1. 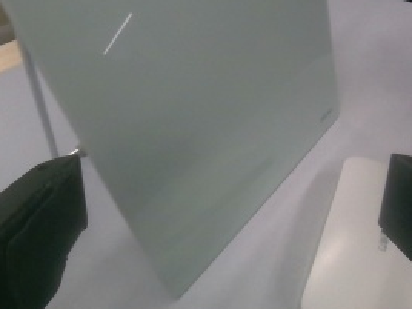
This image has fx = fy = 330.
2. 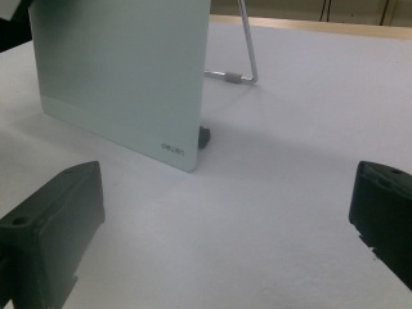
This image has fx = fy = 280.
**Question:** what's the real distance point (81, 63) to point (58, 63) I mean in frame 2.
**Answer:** approx 38 mm

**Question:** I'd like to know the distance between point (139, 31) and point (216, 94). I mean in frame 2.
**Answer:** 119 mm or so.

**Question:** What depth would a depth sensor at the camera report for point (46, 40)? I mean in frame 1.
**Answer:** The depth is 115 mm.

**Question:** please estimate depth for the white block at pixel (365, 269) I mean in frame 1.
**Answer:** Roughly 207 mm.

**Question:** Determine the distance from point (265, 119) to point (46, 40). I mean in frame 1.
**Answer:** Somewhere around 144 mm.

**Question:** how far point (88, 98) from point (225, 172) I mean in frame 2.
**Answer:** roughly 146 mm

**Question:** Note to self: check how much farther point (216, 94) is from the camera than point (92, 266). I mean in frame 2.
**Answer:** 137 mm behind.

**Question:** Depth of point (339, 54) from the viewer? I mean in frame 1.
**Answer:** Roughly 383 mm.

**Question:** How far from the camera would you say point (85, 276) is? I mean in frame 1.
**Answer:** That's 205 mm.

